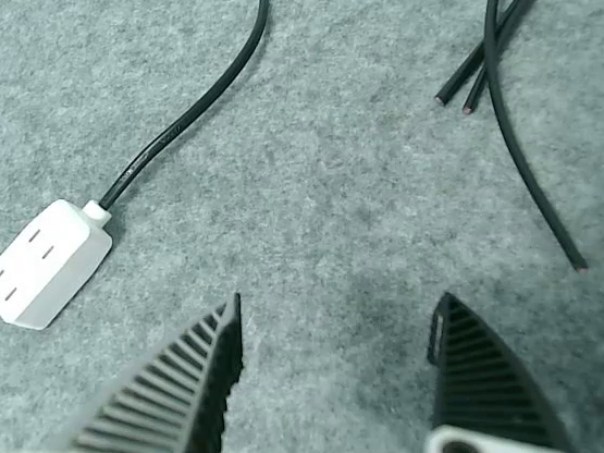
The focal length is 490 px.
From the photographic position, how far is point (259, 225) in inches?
7.47

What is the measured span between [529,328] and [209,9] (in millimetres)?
199

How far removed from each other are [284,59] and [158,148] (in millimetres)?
67

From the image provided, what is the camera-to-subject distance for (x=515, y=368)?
0.316 ft

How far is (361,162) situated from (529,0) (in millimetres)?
89

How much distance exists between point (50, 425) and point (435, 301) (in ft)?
0.49

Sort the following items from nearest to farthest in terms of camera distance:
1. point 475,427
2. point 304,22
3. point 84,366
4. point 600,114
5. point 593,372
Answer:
point 475,427
point 593,372
point 600,114
point 84,366
point 304,22

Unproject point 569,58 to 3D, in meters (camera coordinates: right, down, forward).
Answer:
(0.095, -0.060, 0.177)

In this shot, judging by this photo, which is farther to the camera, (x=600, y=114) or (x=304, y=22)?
(x=304, y=22)

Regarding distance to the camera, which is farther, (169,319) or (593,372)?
(169,319)

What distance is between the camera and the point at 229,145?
20.8 cm

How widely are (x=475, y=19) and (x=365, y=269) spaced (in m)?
0.11

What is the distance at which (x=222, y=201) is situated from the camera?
0.651 ft

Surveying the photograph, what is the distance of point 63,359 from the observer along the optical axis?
195 millimetres

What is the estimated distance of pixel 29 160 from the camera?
0.24 metres

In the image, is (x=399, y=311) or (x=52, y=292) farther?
(x=52, y=292)

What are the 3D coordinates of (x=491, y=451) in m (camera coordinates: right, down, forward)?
(0.028, 0.034, 0.075)

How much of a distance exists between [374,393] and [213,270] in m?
0.07

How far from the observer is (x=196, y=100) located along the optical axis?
8.73 inches

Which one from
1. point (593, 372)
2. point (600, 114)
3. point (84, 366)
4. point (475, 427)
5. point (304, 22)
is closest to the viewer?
point (475, 427)

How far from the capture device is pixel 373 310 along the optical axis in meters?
0.17

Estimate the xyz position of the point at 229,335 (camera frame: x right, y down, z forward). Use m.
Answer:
(-0.016, 0.025, 0.110)

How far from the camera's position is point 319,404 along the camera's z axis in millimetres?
160
